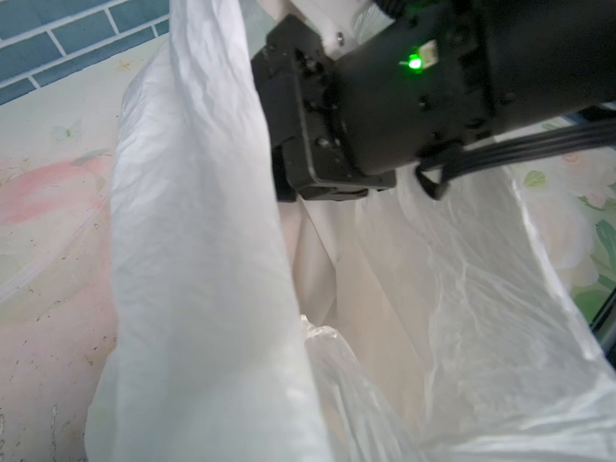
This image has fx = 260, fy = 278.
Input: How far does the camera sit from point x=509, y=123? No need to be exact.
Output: It's about 8 cm away.
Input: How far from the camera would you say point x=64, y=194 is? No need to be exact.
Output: It's about 30 cm away.
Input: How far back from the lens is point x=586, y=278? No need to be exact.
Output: Approximately 31 cm.
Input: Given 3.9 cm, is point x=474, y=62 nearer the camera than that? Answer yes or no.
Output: No
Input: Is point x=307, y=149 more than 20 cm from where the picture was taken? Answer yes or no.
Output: No
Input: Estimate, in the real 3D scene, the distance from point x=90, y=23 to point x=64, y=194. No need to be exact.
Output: Straight line: 29 cm.
